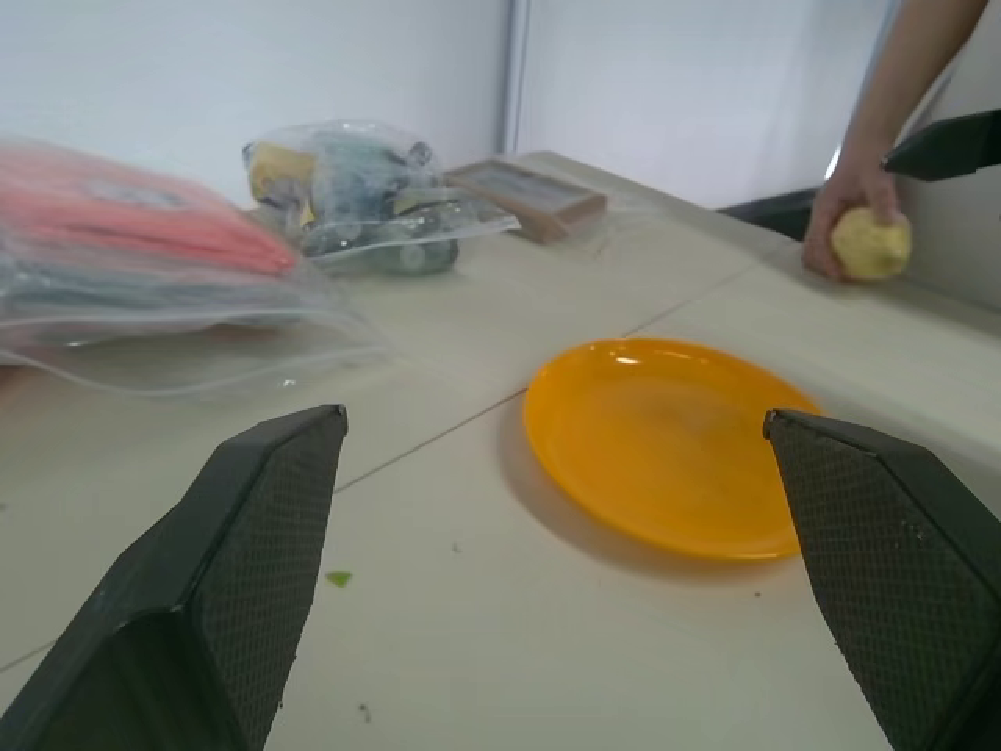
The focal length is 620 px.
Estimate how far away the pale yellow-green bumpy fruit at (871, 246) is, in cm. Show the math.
Actual span ~ 6.8 cm
Edges: (871, 210), (871, 282)
Apparent span = 282 - 210 = 72 px
Depth = focal length * actual span / apparent span = 620 * 6.8 / 72 = 58.6 cm
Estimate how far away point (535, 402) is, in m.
0.37
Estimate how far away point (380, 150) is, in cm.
59.9
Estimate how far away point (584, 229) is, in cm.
67.5
